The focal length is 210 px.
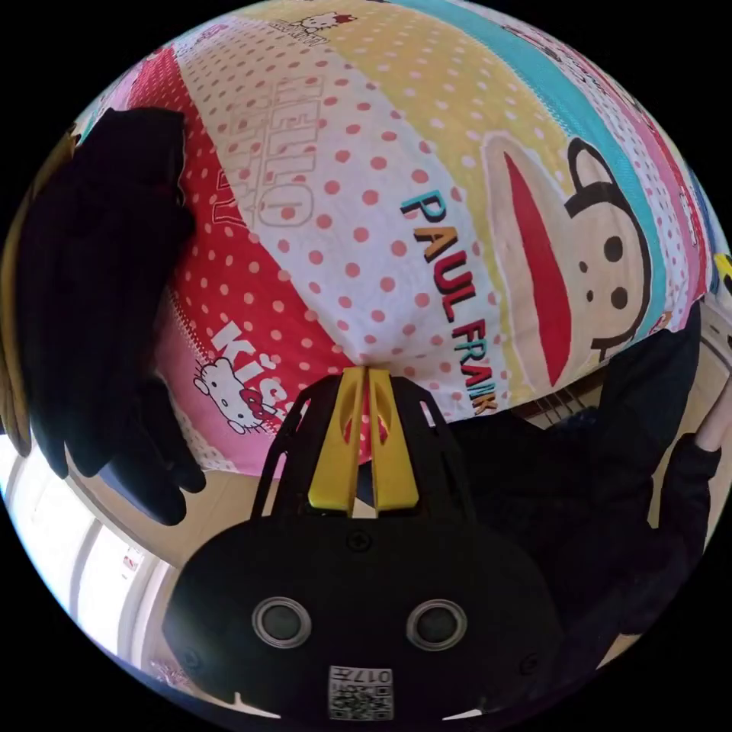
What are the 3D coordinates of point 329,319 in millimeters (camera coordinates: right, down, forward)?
(-24, -32, 124)

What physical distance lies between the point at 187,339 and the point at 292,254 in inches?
5.07

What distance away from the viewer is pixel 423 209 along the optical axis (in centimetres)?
8.4

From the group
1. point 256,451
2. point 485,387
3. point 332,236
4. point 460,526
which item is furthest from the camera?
point 256,451

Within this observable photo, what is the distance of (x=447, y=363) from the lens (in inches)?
5.02

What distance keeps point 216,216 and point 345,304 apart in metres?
0.109

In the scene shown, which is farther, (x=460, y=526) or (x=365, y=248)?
(x=365, y=248)

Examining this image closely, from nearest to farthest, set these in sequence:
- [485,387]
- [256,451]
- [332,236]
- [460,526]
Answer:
[460,526]
[332,236]
[485,387]
[256,451]

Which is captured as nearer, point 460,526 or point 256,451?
point 460,526

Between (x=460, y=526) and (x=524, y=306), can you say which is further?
(x=524, y=306)

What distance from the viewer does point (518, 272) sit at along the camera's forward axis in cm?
9.4

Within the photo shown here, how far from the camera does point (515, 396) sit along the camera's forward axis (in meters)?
0.141

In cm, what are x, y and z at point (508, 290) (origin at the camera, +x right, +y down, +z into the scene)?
(7.6, -4.6, 9.9)

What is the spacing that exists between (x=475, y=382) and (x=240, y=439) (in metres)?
0.235

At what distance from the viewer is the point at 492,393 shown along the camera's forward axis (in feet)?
0.459

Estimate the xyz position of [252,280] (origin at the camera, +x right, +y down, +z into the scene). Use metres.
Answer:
(-0.074, -0.059, 0.116)

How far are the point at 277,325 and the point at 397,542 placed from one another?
0.131 meters

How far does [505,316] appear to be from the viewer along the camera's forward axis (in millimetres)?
106

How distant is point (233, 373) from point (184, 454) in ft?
0.694

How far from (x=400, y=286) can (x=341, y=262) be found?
33 millimetres

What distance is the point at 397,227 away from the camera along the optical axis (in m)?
0.090

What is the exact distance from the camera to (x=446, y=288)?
102mm

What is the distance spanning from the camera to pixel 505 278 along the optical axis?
96mm
